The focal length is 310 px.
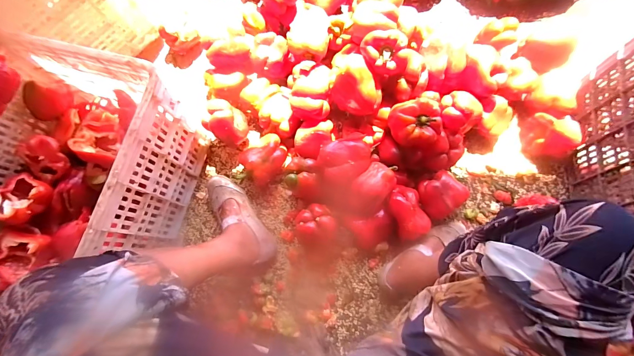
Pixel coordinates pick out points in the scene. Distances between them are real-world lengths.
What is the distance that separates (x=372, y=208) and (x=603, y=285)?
15.81 inches

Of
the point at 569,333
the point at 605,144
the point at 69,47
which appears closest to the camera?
the point at 569,333

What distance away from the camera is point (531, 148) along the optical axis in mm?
776

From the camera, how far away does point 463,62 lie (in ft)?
2.315

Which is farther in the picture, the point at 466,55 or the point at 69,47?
the point at 466,55

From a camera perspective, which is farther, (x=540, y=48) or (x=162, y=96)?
(x=540, y=48)

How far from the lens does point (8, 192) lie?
2.058ft

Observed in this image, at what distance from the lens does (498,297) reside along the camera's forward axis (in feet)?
1.172

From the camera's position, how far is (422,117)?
66.6 centimetres

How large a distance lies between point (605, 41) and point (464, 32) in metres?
0.371

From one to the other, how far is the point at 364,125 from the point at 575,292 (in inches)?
21.15

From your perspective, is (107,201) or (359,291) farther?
(359,291)

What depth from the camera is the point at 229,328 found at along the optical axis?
67.2 cm

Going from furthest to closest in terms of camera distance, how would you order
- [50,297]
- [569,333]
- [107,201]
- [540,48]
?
[540,48]
[107,201]
[50,297]
[569,333]

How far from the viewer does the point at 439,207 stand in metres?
0.704

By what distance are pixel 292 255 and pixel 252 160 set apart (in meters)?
0.251

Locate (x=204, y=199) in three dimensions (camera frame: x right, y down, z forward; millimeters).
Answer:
(-295, 57, 806)

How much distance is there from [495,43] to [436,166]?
38.0 cm

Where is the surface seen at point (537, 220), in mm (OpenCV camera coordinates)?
(274, 53, 380)

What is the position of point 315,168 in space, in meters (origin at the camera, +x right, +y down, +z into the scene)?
(-0.003, -0.022, 0.699)

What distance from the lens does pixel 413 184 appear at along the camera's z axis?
0.788 metres

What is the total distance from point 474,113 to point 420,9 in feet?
1.528

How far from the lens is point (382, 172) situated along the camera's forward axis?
66.4 cm
